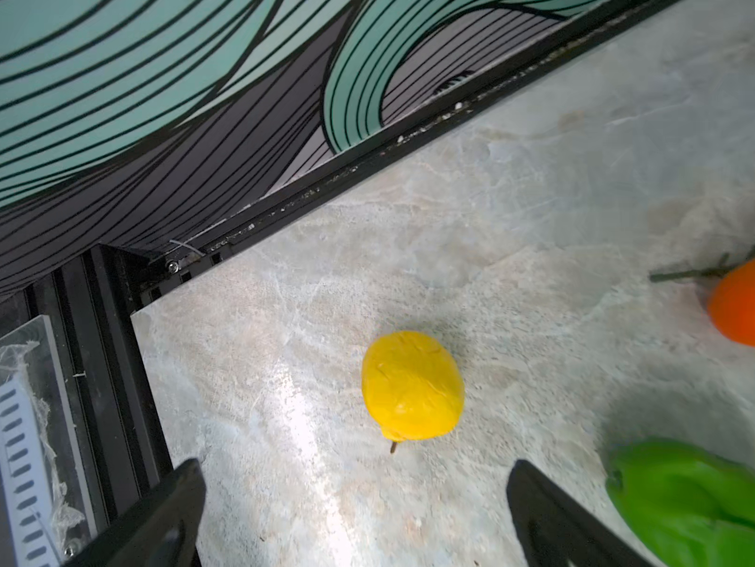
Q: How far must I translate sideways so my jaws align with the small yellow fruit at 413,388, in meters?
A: 0.027m to the right
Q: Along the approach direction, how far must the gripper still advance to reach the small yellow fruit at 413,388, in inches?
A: 1.9in
